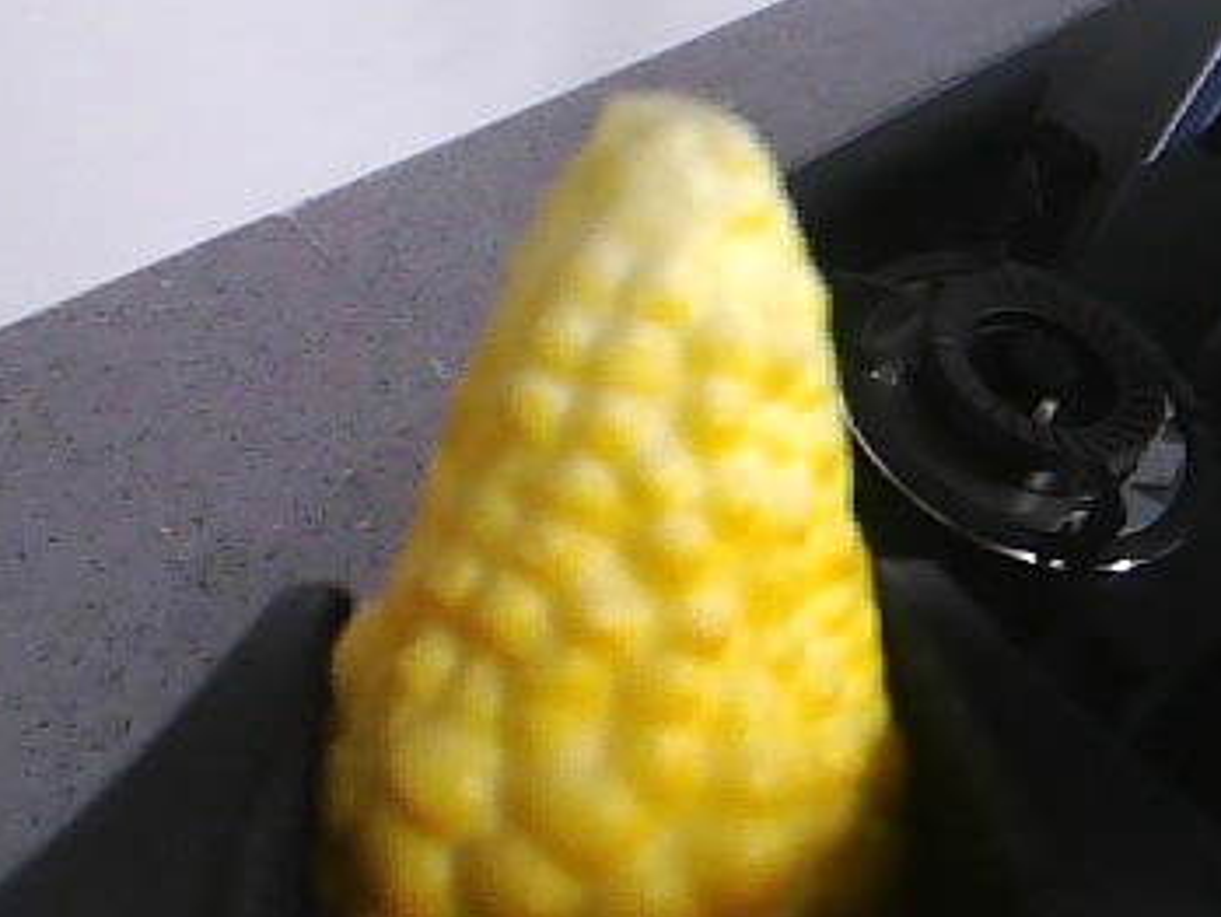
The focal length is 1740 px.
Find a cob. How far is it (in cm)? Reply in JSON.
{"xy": [620, 677], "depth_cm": 9.2}
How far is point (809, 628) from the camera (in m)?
0.10
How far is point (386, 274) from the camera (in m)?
0.75
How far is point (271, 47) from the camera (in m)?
0.69
